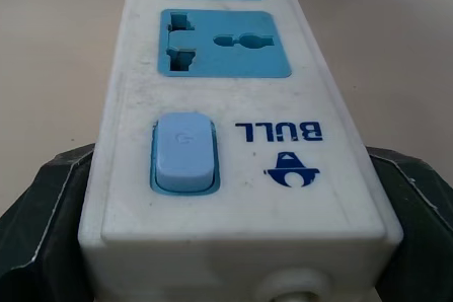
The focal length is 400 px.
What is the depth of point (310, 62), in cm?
9.3
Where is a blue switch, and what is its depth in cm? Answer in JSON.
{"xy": [183, 153], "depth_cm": 6.8}
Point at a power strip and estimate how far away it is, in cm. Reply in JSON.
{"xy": [235, 197], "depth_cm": 6.6}
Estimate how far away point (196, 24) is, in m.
0.104
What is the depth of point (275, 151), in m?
0.072
